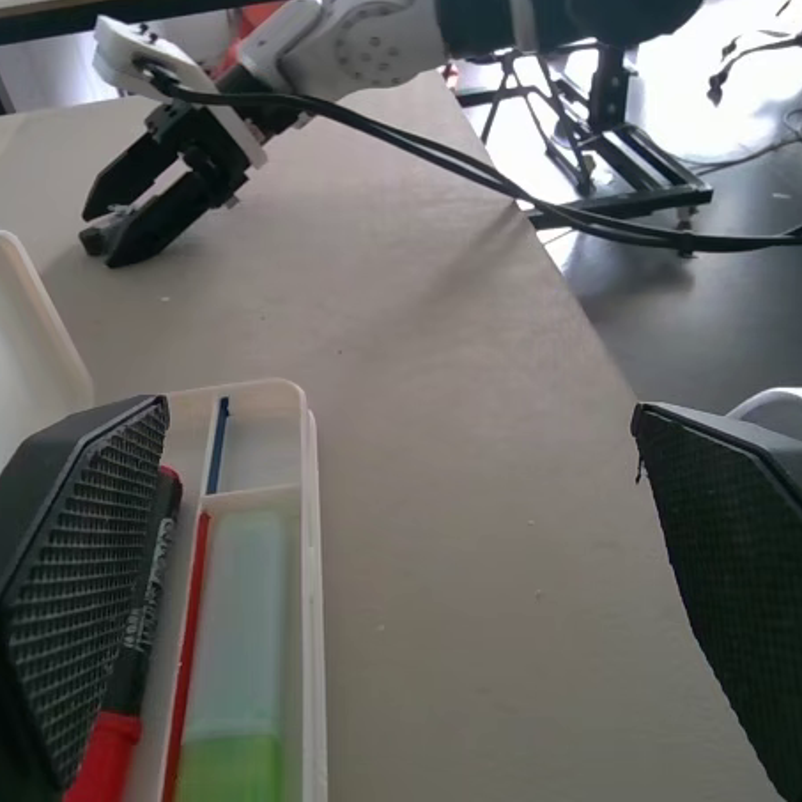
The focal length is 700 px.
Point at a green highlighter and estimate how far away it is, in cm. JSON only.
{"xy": [232, 756], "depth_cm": 17.7}
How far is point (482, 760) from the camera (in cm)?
17.5
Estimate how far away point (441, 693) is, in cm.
19.0
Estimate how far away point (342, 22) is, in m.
0.38
